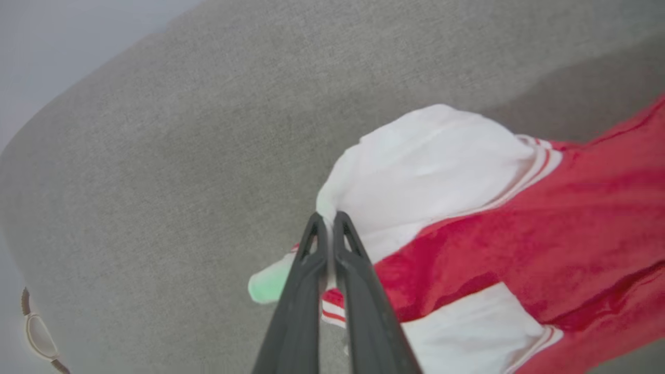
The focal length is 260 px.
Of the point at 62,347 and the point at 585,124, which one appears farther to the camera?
the point at 62,347

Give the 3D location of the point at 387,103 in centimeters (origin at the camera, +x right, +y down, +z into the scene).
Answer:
(4.6, -6.1, 20.0)

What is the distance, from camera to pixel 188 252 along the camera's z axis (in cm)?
21.6

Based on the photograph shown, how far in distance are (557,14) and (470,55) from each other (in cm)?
8.2

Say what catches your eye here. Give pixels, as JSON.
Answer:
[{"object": "white sleeve", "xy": [426, 166]}]

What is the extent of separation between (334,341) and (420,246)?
108mm

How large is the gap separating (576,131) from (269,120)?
0.810 ft

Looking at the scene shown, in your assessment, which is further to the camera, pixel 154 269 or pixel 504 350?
pixel 154 269

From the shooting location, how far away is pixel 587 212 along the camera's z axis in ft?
0.577

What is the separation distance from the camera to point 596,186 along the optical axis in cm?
16.9

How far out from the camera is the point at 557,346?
169mm

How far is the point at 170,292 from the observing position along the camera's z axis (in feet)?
0.718

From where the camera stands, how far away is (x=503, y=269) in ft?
0.597

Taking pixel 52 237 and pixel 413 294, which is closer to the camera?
pixel 413 294

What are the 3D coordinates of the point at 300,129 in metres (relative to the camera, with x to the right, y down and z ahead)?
(-0.024, -0.042, 0.206)

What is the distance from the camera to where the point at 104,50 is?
0.225m

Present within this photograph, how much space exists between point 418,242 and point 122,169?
0.846 ft

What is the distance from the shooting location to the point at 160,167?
0.216m
